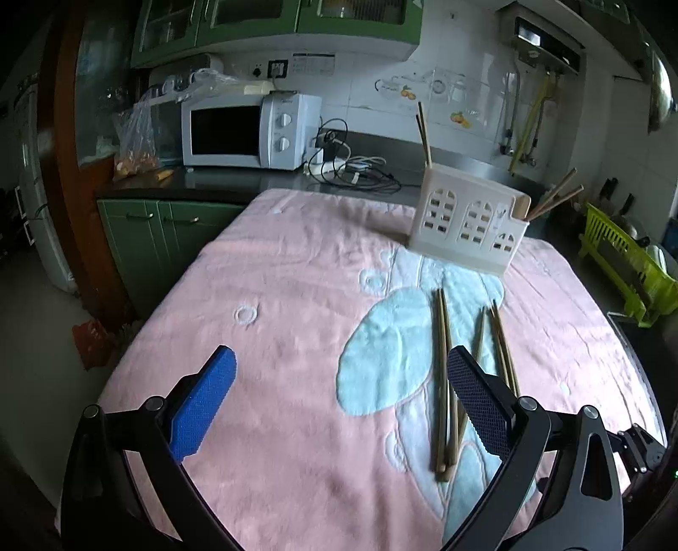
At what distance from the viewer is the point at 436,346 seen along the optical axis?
26.8cm

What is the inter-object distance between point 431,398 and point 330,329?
12.6cm

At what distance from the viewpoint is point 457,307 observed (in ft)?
1.055

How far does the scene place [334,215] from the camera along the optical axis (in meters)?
0.493

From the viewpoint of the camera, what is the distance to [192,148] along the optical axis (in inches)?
28.30

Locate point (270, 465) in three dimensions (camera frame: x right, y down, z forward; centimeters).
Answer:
(-5.3, 14.3, 15.2)

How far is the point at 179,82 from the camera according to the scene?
691 millimetres

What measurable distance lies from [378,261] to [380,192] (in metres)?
0.387

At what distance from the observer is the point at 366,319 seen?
0.943 feet

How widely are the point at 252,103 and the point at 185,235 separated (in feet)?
1.478

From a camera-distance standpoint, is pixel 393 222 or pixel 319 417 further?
pixel 393 222

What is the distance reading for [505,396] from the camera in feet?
0.222

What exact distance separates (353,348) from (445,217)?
0.254m

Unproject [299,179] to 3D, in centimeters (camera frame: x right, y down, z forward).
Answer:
(-12.3, -27.8, 72.6)

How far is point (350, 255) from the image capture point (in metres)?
0.385

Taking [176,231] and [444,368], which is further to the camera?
[176,231]

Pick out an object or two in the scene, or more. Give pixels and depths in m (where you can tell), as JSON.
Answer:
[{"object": "white microwave", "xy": [250, 132], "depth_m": 0.677}, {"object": "lime-green dish rack", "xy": [627, 263]}, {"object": "white plastic utensil holder", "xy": [466, 221], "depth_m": 0.365}]

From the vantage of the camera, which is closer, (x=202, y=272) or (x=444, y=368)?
(x=444, y=368)
